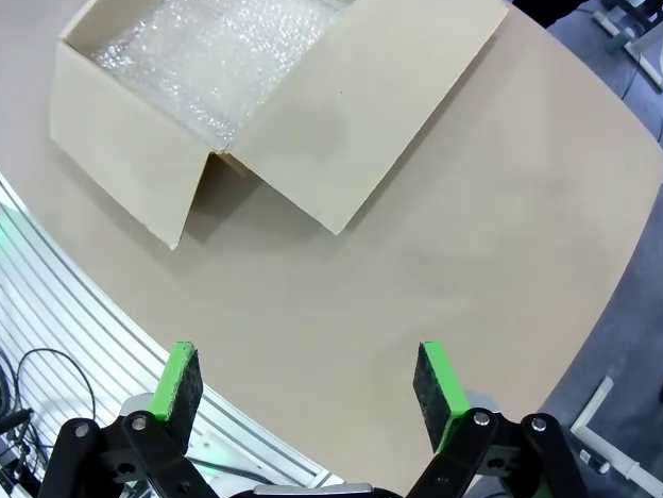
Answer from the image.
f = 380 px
distance from camera to the surface at (473, 149)?
1. 0.80 m 2. 1.67 m 3. 0.38 m 4. 0.18 m
Answer: 3
For the log: distance between the surface at (616, 68) and the surface at (476, 193)?
1. 2.86 m 2. 1.55 m
Answer: 2
How far is the surface at (451, 210) to the surface at (515, 420)?
1. 0.25 m 2. 0.37 m
Answer: 1
Depth of the surface at (515, 420) from the viewer?
1. 1.05 m 2. 0.37 m 3. 1.77 m 4. 0.63 m
Answer: 2
